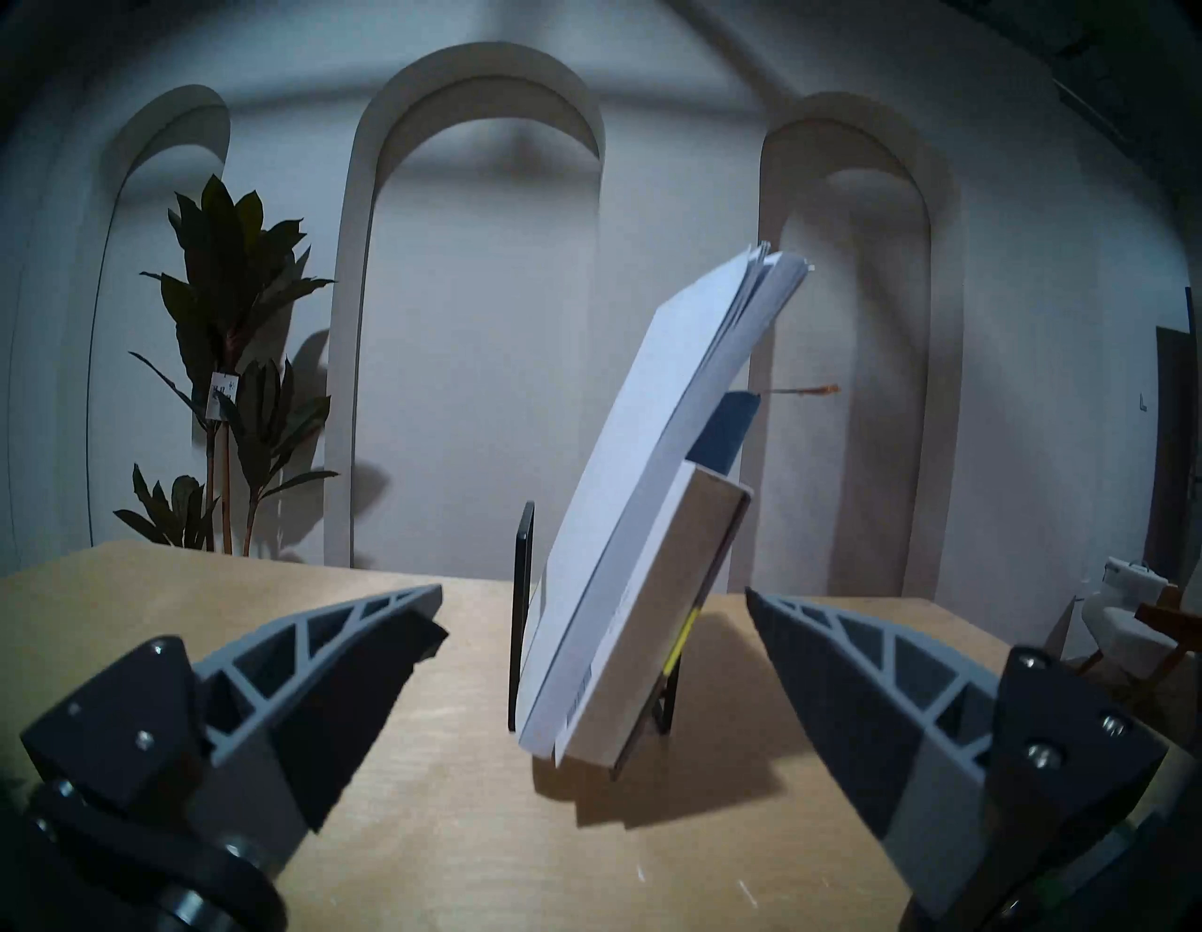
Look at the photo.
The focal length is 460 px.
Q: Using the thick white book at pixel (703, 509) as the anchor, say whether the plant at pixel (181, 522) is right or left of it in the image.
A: Left
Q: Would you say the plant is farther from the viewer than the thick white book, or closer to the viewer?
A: Farther
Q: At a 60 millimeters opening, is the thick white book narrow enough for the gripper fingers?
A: Yep
